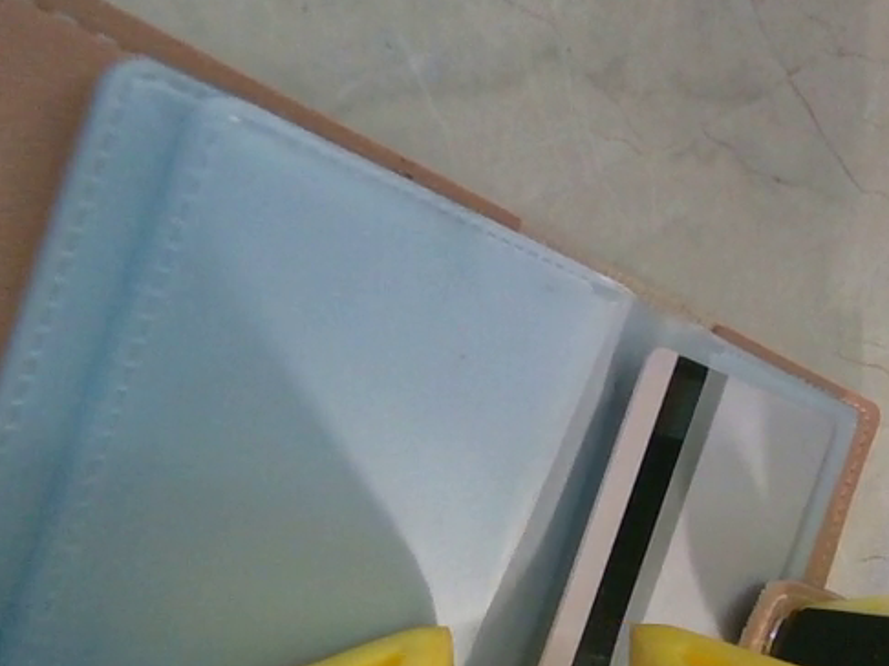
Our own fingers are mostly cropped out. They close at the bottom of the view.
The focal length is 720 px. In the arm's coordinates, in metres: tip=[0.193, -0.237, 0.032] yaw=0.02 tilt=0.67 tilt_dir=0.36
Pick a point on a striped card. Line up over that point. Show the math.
Striped card: pixel (646, 482)
Where the gripper would land: (506, 636)
Offset right in the picture ≈ 0.022 m
Offset up in the picture ≈ 0.019 m
Picture right, in the arm's axes = (cos(yaw), sin(yaw)) = (cos(0.02), sin(0.02)) = (1.000, 0.020)
Picture up, in the arm's axes = (-sin(yaw), cos(yaw)) = (-0.020, 1.000)
Move = offset right × picture right + offset up × picture up = 0.022 × (1.000, 0.020) + 0.019 × (-0.020, 1.000) = (0.022, 0.019) m
Goal = tip + move = (0.193, -0.237) + (0.022, 0.019) = (0.215, -0.218) m
Distance to move = √(0.022² + 0.019²) = 0.029 m
Lined up before moving (within 0.02 m)? 0.029 ≥ 0.02, so no
